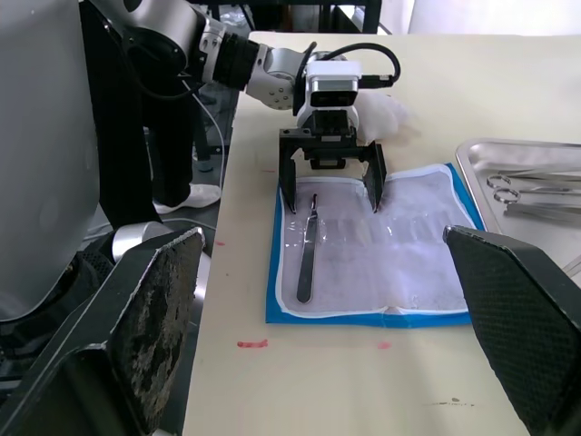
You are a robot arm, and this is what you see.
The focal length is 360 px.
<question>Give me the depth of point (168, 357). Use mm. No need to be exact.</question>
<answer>73mm</answer>
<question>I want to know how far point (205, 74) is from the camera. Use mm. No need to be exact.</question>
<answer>378mm</answer>
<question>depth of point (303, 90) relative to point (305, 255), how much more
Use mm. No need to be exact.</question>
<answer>86mm</answer>
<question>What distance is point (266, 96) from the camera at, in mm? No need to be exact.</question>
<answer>401mm</answer>
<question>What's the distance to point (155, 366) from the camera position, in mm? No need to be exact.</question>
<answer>67mm</answer>
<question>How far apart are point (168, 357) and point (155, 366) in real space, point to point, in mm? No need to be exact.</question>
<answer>5mm</answer>
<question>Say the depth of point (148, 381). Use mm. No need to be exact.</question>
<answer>65mm</answer>
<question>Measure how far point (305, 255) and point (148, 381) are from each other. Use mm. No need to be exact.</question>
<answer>236mm</answer>
